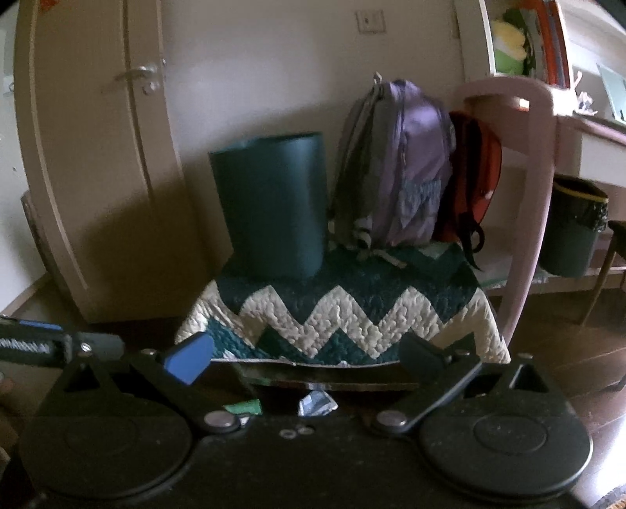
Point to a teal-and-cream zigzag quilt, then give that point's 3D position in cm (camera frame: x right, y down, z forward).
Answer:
[337, 317], at (5.9, 10.4, 55.4)

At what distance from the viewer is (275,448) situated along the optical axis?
0.048m

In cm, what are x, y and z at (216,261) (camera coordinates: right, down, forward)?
(-38.2, -1.1, 117.5)

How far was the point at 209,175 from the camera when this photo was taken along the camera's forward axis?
97.4 cm

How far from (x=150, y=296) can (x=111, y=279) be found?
204 millimetres

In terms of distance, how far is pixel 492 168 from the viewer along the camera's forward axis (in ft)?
1.781

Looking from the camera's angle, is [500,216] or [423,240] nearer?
[423,240]

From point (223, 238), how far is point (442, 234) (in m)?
0.802

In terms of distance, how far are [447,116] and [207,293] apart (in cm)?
67.5

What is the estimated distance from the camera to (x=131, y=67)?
660 millimetres

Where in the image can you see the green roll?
[245,407]

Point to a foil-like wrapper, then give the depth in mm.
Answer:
(316, 403), 701 mm

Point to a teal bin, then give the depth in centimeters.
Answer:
(274, 208), 52.8 centimeters

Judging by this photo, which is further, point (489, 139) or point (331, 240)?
point (331, 240)

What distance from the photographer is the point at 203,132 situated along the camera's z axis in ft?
2.917

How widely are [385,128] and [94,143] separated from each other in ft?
3.221

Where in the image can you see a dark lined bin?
[575,227]

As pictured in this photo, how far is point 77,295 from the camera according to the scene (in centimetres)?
105.2

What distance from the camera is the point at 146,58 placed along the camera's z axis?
654mm

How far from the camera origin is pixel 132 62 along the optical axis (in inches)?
25.53

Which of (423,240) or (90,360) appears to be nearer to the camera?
(90,360)

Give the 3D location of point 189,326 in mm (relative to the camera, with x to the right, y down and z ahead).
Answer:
(-273, 145, 621)

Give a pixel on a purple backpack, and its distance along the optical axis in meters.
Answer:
(407, 165), 0.566 meters
